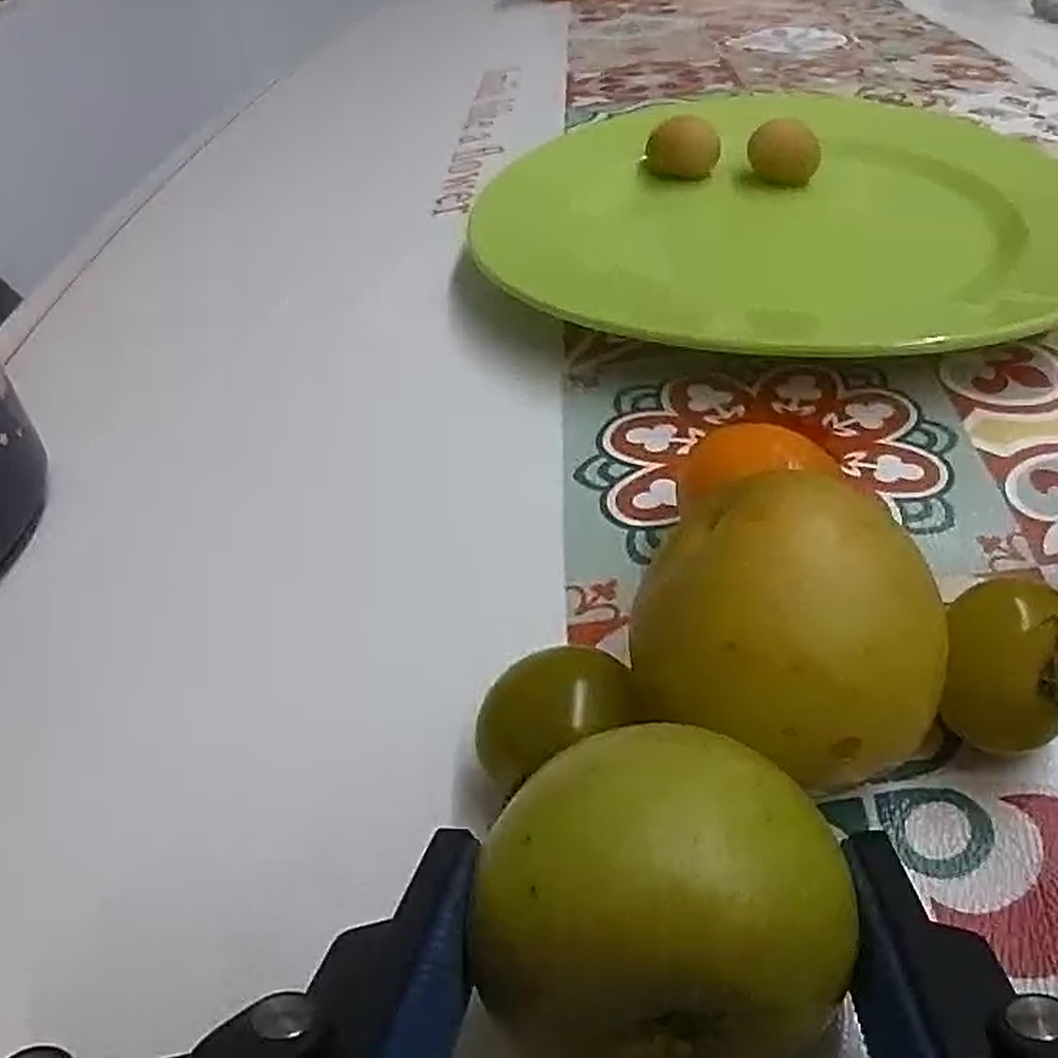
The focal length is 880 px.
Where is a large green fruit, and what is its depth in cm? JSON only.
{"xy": [665, 924], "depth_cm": 8.8}
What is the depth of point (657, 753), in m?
0.101
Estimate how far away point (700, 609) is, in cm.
11.9
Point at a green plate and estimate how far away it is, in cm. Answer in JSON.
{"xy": [935, 232], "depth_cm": 26.8}
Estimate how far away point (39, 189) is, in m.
0.893
